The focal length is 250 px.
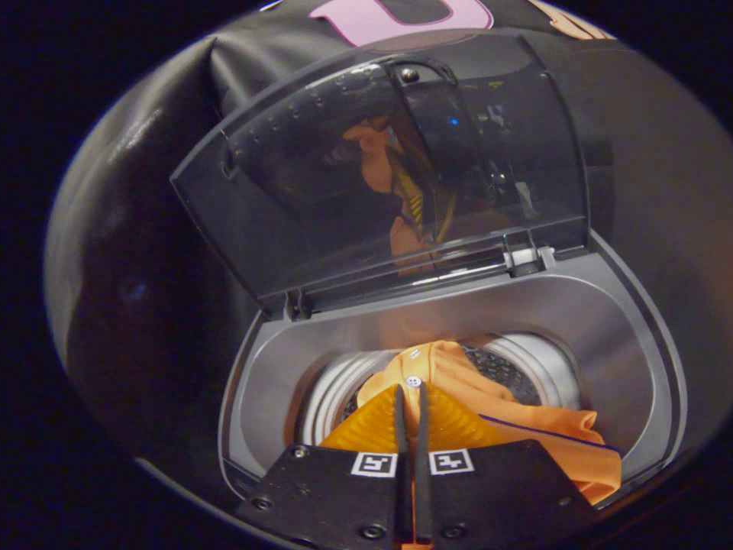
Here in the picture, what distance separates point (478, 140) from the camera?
0.432 ft

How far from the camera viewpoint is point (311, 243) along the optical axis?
0.746 feet

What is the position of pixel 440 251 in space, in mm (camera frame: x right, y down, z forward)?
(62, -23, 207)

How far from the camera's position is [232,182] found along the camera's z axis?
18.7 centimetres

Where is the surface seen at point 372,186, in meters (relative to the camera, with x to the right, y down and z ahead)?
(0.002, -0.075, 0.174)

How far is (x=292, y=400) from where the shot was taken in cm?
25.5

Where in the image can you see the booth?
(143,252)

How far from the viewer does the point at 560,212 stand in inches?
5.98

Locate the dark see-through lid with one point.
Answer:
[395, 164]

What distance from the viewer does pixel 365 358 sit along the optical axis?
28.2cm

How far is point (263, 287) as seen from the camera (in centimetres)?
29.3

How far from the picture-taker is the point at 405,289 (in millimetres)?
235

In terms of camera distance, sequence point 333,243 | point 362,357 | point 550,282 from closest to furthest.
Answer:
point 550,282 < point 333,243 < point 362,357

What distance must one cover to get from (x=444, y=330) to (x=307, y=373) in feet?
0.584

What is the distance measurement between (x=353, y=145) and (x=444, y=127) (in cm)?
6.1

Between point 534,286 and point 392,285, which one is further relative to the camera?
point 392,285

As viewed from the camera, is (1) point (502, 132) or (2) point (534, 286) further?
(2) point (534, 286)

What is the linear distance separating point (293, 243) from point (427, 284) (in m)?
0.133

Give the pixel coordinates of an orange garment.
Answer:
(490, 409)

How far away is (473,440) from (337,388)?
0.226 meters
